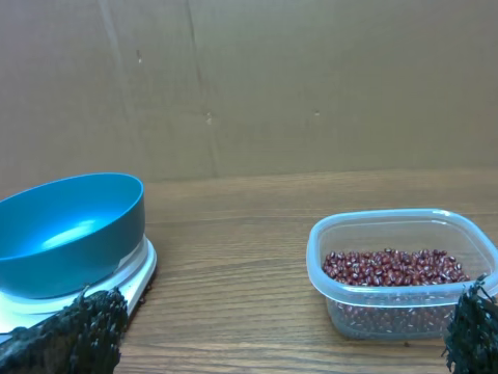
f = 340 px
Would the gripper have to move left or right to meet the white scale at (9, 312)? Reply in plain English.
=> Going by the photo, left.
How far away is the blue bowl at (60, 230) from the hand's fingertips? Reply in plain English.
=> The fingertips are 41.4 centimetres from the blue bowl.
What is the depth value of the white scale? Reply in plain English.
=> That's 32.2 centimetres.
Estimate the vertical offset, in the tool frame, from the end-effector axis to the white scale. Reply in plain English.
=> I'd say 17.4 centimetres down.
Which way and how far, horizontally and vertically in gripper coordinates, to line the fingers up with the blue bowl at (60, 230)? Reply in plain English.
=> Go 28.0 centimetres left and 14.4 centimetres down.
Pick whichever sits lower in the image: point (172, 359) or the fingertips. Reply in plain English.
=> In the image, point (172, 359) appears lower than the fingertips.
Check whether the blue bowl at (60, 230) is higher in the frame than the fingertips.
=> Yes.
